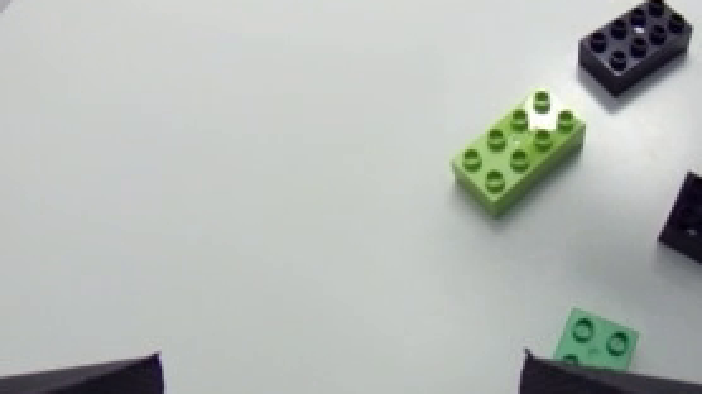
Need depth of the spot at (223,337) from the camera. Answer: Roughly 28.1 cm
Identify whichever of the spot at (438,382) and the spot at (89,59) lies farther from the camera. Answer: The spot at (89,59)
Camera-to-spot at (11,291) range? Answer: Roughly 33.9 cm
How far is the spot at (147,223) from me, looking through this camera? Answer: Roughly 32.9 cm
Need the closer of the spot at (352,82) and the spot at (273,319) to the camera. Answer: The spot at (273,319)
